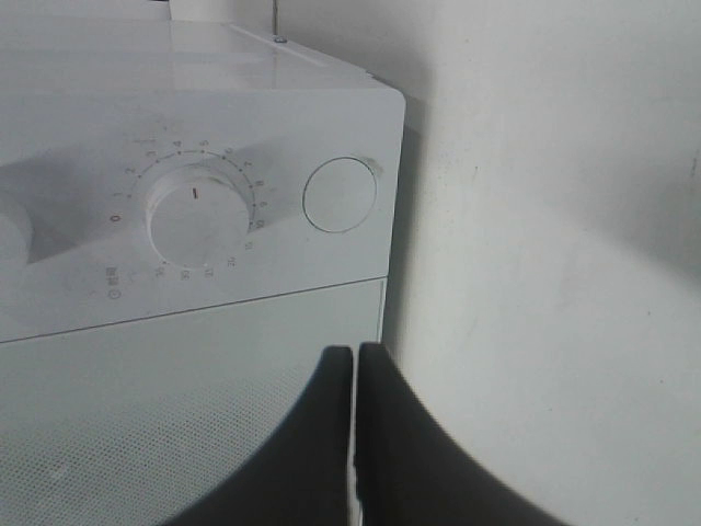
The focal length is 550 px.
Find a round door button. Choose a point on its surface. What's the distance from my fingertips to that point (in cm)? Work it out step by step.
Where the fingertips would meet: pixel (351, 384), depth ≈ 12.0 cm
Round door button: pixel (341, 196), depth ≈ 24.3 cm
Ahead = object depth − fingertip depth = 24.3 − 12.0 = 12.3 cm
Right of the fingertips ≈ -0.4 cm
Down from the fingertips ≈ -5.1 cm
Distance = √(ahead² + right² + down²) = √(12.3² + (-0.4)² + (-5.1)²) = 13.3 cm
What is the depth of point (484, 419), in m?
0.239
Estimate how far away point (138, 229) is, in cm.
21.2
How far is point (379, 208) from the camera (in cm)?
25.3
